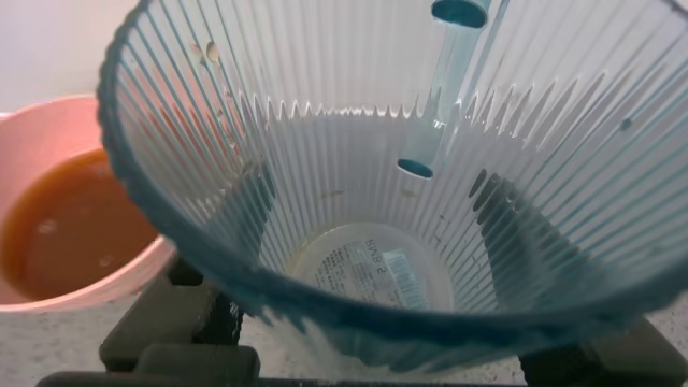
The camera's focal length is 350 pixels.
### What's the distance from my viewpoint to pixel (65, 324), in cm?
approximately 22.8cm

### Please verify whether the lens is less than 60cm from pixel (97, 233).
yes

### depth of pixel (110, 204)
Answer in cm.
approximately 24.2cm

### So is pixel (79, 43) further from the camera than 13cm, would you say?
yes

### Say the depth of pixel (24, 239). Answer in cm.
approximately 21.9cm

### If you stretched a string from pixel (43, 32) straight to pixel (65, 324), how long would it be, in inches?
approximately 8.2in

